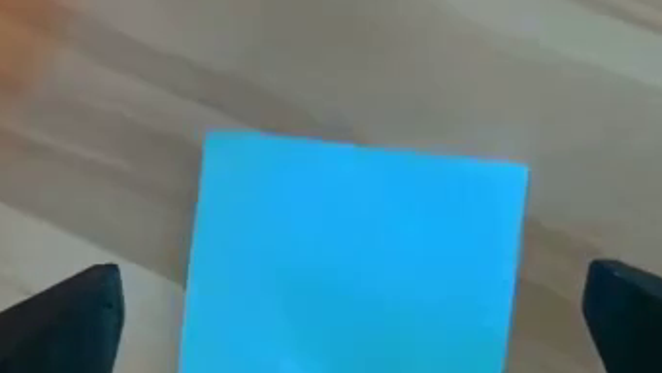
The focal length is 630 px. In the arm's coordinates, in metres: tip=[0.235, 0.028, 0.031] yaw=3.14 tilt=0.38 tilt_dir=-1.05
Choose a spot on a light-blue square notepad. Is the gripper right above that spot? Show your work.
Light-blue square notepad: at (350, 305)
Going straight down, the gripper lands at: (381, 253)
Error right in the image ~ -0.007 m
Error up in the image ~ -0.013 m
Image right, in the arm's axes = (cos(yaw), sin(yaw)) = (cos(3.14), sin(3.14)) = (-1.000, 0.002)
Image up, in the arm's axes = (-sin(yaw), cos(yaw)) = (-0.002, -1.000)
Move = error right * image right + error up * image up = -0.007 * (-1.000, 0.002) + (-0.013) * (-0.002, -1.000) = (0.007, 0.013) m
New position = tip + move = (0.235, 0.028) + (0.007, 0.013) = (0.242, 0.041) m
Distance to move = sqrt(0.007**2 + 0.013**2) = 0.015 m
Lined up (within 0.02 m)? 0.015 < 0.02, so yes
